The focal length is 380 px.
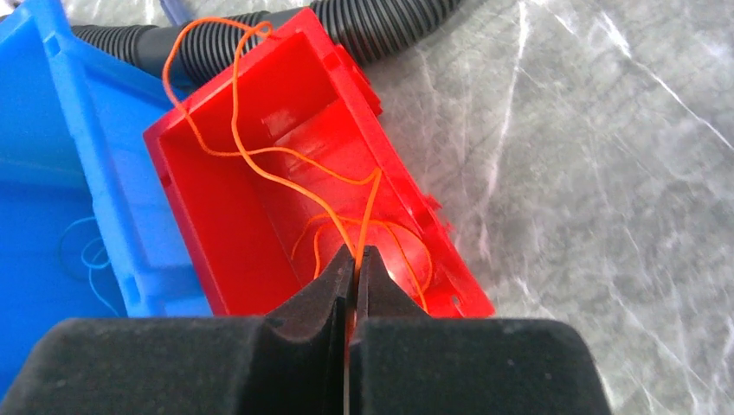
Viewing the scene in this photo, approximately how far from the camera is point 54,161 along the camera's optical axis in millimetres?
295

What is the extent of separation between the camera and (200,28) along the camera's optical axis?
0.251m

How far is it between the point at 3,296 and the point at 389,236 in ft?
0.812

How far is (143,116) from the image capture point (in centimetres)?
23.2

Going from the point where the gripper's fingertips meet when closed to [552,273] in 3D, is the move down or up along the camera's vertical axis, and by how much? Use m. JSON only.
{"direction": "down", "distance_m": 0.021}

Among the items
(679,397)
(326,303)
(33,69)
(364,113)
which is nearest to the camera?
(326,303)

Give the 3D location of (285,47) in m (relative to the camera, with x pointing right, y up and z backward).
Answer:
(-0.046, 0.082, -0.194)

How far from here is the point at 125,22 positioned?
13.05 inches

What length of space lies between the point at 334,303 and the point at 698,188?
0.717ft

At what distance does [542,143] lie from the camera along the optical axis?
224 millimetres

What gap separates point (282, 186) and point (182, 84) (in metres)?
0.106

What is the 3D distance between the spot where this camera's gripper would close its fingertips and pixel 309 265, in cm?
11.6

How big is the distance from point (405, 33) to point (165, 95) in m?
0.166

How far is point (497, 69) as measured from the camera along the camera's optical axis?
23.5 cm

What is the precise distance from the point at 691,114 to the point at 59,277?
42.0 cm

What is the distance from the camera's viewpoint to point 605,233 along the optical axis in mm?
211

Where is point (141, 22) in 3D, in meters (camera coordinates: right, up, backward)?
(-0.204, 0.161, -0.326)

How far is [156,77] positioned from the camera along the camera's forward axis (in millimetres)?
268

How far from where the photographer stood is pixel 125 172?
0.615 feet

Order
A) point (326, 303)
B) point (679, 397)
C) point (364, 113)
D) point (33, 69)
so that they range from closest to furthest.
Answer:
point (326, 303) < point (364, 113) < point (679, 397) < point (33, 69)

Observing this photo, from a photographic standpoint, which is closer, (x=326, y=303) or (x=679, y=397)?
(x=326, y=303)

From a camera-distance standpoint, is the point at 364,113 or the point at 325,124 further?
the point at 325,124

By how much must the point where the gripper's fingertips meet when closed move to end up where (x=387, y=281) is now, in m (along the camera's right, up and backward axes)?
(0.009, -0.002, 0.048)

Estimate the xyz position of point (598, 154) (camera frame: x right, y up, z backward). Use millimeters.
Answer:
(130, 30, -215)

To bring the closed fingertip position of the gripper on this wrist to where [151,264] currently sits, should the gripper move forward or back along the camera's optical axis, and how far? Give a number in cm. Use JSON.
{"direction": "forward", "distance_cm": 2.2}

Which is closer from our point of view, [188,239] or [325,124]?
[188,239]

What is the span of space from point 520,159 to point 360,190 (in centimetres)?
10.2
